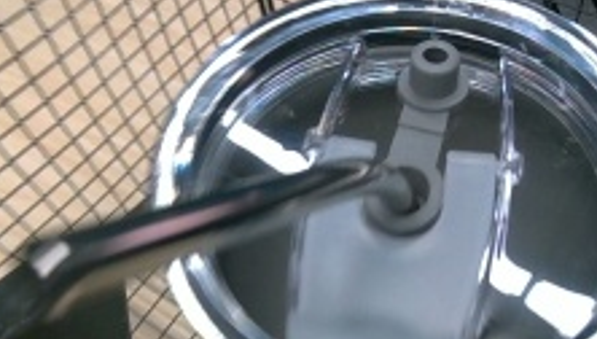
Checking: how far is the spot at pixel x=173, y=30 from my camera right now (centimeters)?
~41.0 centimeters
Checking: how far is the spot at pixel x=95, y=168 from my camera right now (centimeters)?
~34.5 centimeters
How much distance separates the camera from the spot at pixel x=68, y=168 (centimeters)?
~35.1 centimeters
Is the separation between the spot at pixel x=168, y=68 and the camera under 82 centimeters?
Yes
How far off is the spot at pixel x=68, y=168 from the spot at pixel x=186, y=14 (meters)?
~0.136 meters
